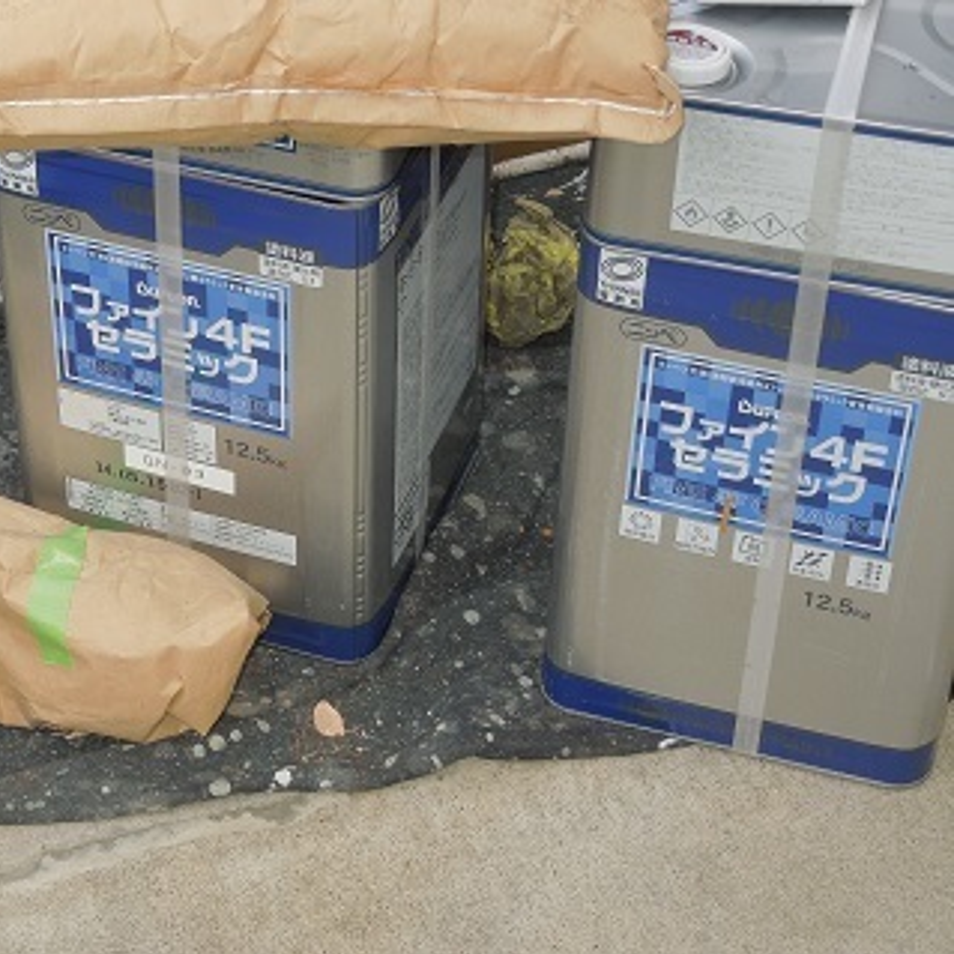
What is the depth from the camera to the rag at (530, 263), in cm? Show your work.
Edge pixels: (527, 197), (519, 348)
Physical span across the view ≈ 10.7 cm
Span in the image = √((527 - 519)² + (348 - 197)²) = 151 px
Focal length ≈ 2630 px
Distance from the camera = focal length · physical span / span in the image = 2630 · 10.7 / 151 = 186.4 cm
